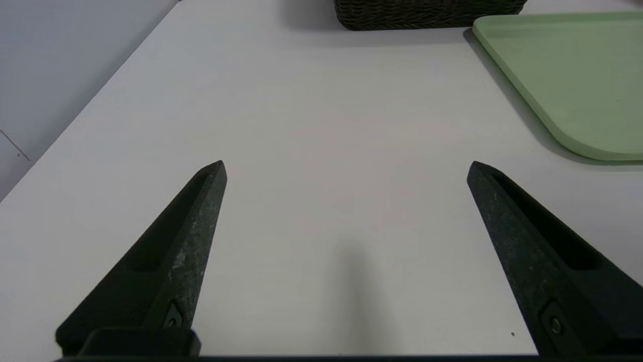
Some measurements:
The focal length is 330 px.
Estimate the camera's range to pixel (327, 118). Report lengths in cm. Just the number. 29.5
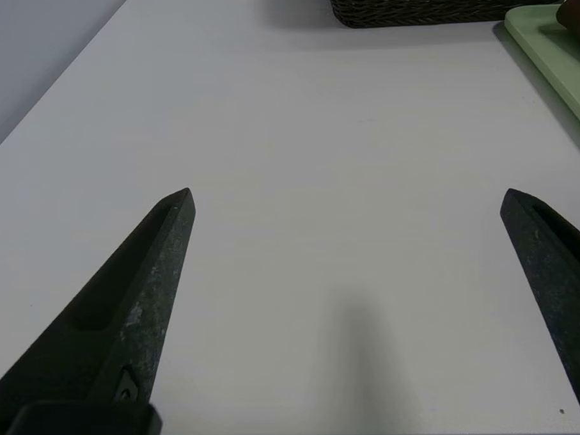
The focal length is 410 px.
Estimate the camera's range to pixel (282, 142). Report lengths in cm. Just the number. 29.5
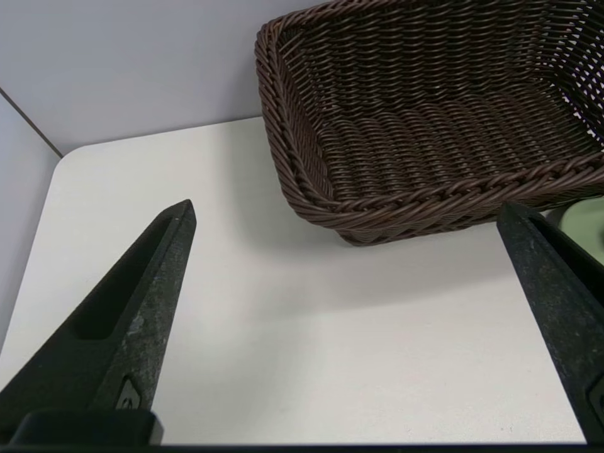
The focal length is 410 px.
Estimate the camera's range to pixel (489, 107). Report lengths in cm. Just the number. 36.6
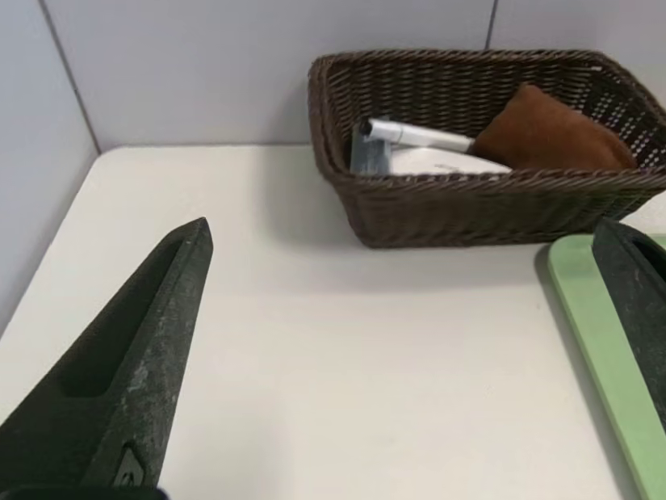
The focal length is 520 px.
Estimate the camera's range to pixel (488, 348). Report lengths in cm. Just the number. 37.7
